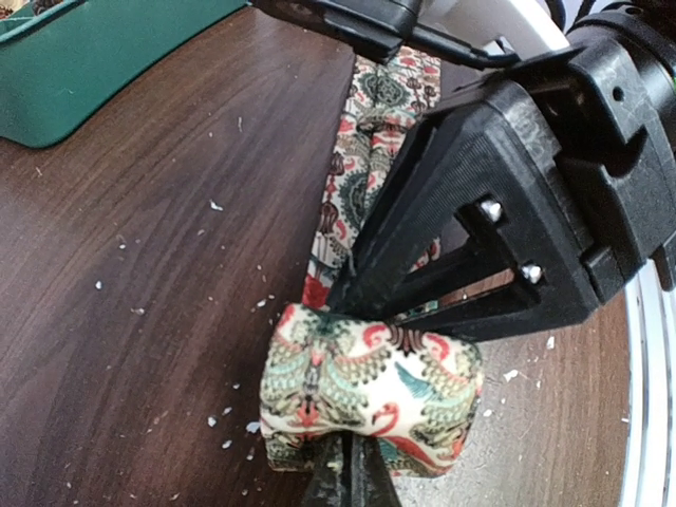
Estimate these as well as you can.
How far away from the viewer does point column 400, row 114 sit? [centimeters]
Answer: About 20.8 centimeters
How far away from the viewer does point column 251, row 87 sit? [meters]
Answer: About 0.216 meters
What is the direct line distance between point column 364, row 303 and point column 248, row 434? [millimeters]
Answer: About 67 millimeters
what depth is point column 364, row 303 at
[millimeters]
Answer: About 97 millimeters
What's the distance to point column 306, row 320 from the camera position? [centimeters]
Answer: About 9.2 centimeters
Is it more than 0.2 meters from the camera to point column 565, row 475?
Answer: No
